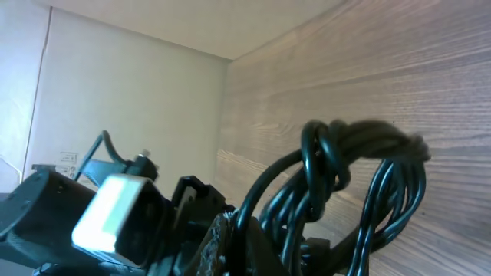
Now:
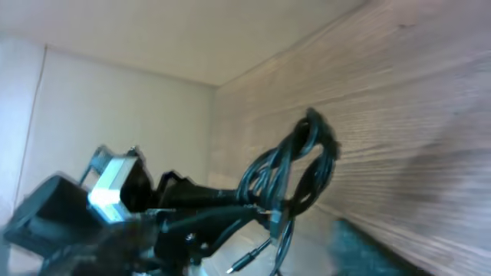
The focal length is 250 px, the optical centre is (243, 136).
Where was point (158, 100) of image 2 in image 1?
[168, 71]
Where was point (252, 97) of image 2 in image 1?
[269, 73]
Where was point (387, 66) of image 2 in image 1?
[435, 41]
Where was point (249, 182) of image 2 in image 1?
moved
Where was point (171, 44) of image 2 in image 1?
[185, 10]
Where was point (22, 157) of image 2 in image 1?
[29, 123]
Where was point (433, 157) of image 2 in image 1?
[482, 149]
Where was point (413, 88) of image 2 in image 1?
[466, 68]
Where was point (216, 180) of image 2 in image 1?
[225, 157]
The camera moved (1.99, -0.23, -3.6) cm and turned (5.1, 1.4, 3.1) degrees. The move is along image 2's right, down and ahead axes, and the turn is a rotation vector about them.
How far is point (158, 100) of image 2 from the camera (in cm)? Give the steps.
Same point in image 1: (168, 71)
Lens distortion: small
Corrected for the turn = (168, 71) rotated by (-5.1, -1.4, -3.1) degrees = (160, 98)
Parallax in x = 160 − 158 = 2 px, too small to triangulate
Depth by eye ≈ 105.4 cm
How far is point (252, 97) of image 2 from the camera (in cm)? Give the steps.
Same point in image 1: (269, 73)
Lens distortion: small
Corrected for the turn = (269, 73) rotated by (-5.1, -1.4, -3.1) degrees = (260, 95)
Parallax in x = 260 − 252 = 8 px, too small to triangulate
Depth by eye ≈ 80.5 cm
